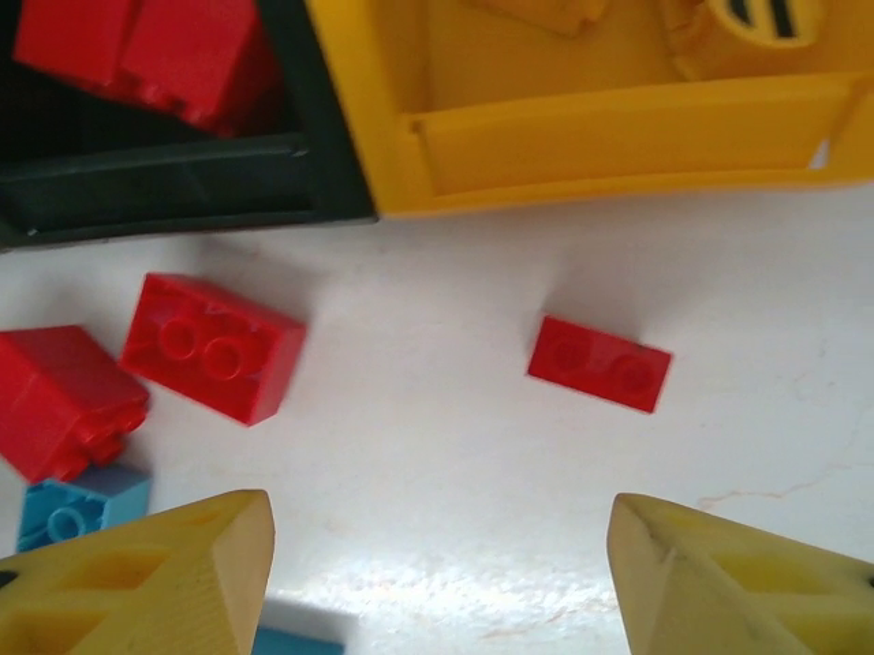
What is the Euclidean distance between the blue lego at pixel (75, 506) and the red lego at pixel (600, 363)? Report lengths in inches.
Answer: 7
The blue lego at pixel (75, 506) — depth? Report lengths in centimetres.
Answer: 18
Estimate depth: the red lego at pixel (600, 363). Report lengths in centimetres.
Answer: 13
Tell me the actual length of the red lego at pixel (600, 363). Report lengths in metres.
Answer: 0.03
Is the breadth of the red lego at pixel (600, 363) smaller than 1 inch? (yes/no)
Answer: yes
